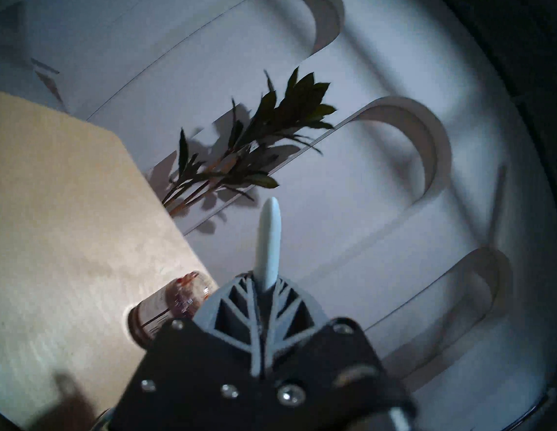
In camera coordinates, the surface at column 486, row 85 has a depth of 153 cm.
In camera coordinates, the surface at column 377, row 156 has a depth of 176 cm.
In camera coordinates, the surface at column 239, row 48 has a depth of 168 cm.
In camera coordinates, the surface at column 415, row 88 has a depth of 153 cm.
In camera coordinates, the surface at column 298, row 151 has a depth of 156 cm.
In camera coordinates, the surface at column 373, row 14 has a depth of 149 cm.
